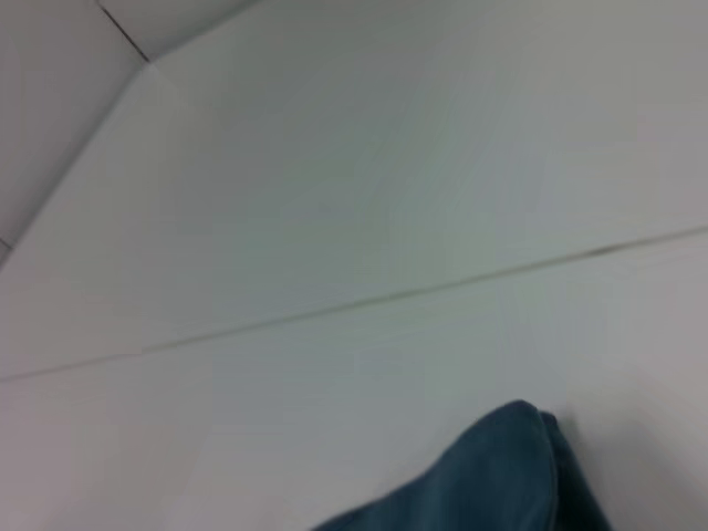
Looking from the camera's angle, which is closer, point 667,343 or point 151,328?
point 667,343

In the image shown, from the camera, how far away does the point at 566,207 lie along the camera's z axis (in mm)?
357

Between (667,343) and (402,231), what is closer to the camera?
(667,343)

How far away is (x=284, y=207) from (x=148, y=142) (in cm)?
35.9

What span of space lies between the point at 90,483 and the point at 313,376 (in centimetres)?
16.9

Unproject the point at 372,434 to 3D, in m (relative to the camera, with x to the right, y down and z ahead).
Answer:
(0.006, 0.081, 0.327)

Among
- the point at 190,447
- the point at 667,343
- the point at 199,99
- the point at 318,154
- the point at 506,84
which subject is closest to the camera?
the point at 667,343

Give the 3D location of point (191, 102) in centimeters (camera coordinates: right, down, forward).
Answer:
(-20.4, -20.1, 81.6)

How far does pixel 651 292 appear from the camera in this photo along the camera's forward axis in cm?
29.6

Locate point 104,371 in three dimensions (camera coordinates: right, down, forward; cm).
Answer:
(-19.4, 7.8, 51.2)

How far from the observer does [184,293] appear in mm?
523

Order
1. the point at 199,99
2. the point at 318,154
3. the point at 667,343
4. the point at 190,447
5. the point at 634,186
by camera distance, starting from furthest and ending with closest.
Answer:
1. the point at 199,99
2. the point at 318,154
3. the point at 190,447
4. the point at 634,186
5. the point at 667,343

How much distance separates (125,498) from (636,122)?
36.2 cm

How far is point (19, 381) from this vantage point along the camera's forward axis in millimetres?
581

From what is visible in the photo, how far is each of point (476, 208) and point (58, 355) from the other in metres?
0.384

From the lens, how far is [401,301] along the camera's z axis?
0.380m

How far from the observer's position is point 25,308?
2.238 ft

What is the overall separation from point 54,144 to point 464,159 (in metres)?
0.700

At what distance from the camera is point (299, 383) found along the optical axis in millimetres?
381

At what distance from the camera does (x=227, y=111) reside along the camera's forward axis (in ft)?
2.399

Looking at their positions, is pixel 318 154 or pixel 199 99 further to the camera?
pixel 199 99

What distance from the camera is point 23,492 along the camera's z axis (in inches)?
18.22

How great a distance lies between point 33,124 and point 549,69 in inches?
28.61
